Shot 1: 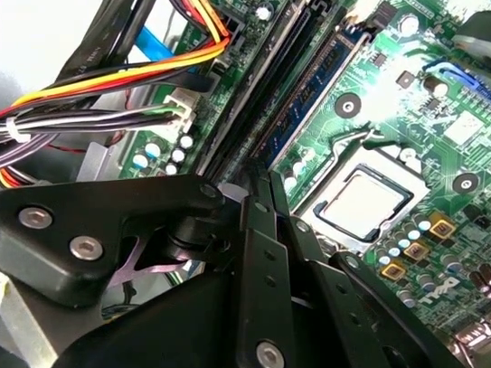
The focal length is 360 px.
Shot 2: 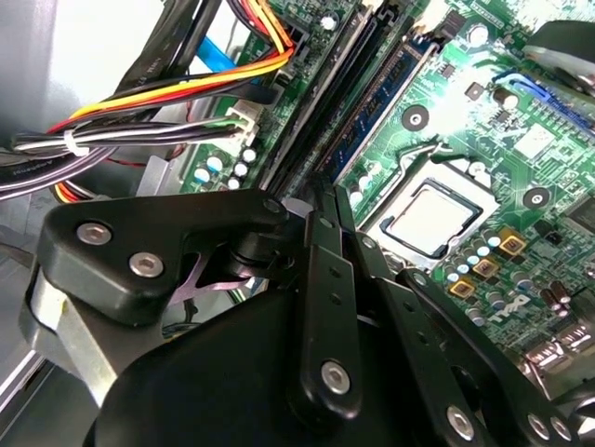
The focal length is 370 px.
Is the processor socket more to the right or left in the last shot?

right

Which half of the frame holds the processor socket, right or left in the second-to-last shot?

right

